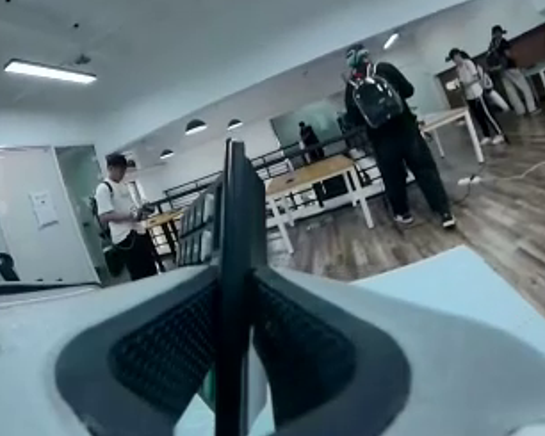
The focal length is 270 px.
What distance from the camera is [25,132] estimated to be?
2.570m

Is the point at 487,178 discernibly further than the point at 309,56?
No

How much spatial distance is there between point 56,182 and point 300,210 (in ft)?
11.237

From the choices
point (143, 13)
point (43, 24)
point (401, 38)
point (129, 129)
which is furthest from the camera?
point (401, 38)

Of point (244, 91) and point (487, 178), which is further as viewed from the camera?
point (244, 91)

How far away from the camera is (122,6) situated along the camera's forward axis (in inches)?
87.57

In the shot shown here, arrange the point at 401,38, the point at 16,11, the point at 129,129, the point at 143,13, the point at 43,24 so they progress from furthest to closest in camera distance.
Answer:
the point at 401,38 > the point at 129,129 > the point at 143,13 > the point at 43,24 > the point at 16,11

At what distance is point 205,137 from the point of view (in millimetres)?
5392

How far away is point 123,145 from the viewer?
3872 mm

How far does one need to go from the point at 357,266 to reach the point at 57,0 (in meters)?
3.954

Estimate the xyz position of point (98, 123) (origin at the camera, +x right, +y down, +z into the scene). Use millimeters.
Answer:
(-2938, -1444, 3769)

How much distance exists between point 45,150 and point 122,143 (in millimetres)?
1237

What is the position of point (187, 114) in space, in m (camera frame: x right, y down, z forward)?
(-1.237, -1.466, 3.575)

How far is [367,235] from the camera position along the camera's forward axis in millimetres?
2631

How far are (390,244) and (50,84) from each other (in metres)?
4.853

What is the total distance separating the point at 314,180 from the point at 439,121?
64.54 inches

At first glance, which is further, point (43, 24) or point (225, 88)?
point (225, 88)

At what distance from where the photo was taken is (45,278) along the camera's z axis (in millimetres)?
2703

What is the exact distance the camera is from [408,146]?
6.903 ft

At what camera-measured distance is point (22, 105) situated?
250.1cm

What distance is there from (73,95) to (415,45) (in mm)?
7156

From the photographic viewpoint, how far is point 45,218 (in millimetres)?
2802

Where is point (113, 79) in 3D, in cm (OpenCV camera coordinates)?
(-259.0, -211.5, 345.3)
